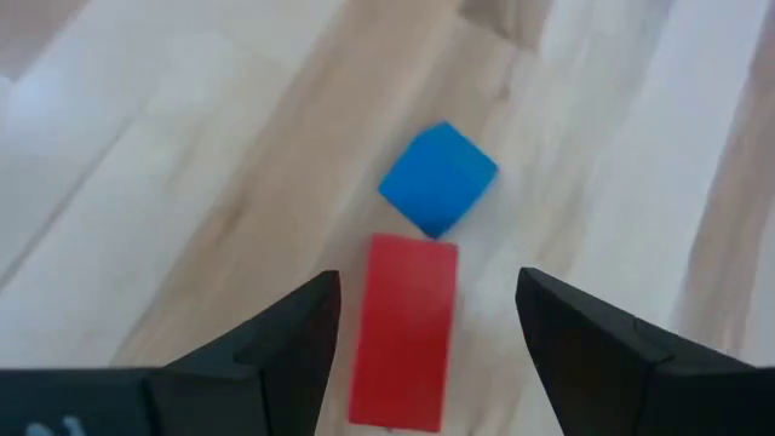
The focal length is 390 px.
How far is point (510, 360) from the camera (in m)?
0.14
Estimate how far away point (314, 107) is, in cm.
15.5
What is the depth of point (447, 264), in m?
0.13
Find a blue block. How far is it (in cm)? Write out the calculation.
Pixel: (440, 176)
Endpoints: (405, 214), (469, 142)
Apparent size = √((469 − 405)² + (214 − 142)²) = 96 px
Actual size ≈ 3.7 cm
Distance from the camera = focal length × actual size / apparent size = 390 × 3.7 / 96 = 15.0 cm
